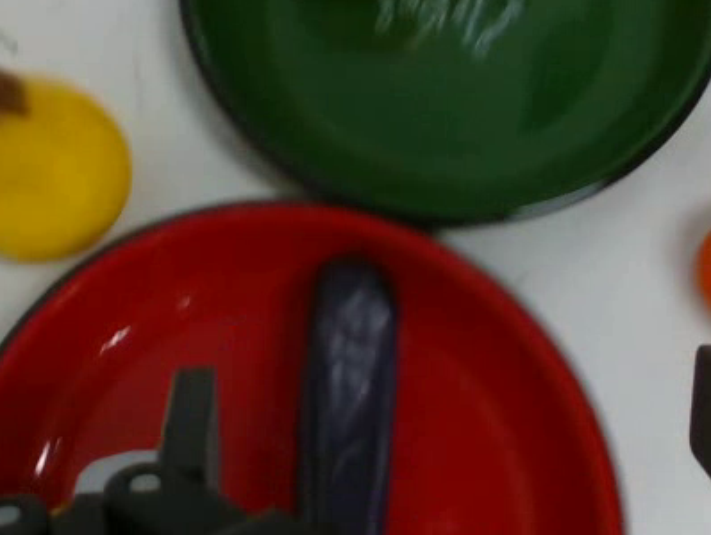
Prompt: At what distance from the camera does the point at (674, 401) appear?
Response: Approx. 16.8 in.

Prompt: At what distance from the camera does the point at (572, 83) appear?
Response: Approx. 18.0 in.

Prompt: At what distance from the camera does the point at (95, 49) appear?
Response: Approx. 18.2 in.

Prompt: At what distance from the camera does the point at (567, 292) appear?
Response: Approx. 17.2 in.

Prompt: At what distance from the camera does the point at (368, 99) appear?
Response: Approx. 17.9 in.

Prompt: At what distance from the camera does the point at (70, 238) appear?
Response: Approx. 16.1 in.

